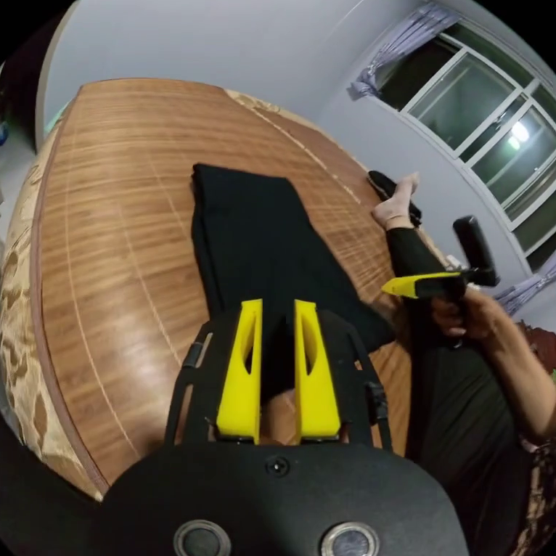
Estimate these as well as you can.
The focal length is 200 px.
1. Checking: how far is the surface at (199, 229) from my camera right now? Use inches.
~10.1 inches
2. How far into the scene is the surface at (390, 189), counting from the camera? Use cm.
~97.3 centimeters
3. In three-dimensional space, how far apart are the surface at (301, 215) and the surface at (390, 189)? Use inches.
~35.2 inches
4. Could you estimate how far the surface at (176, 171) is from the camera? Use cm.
~31.7 centimeters
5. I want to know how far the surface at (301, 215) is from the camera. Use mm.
~384 millimeters
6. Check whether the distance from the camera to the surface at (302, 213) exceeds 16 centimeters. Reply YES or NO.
YES
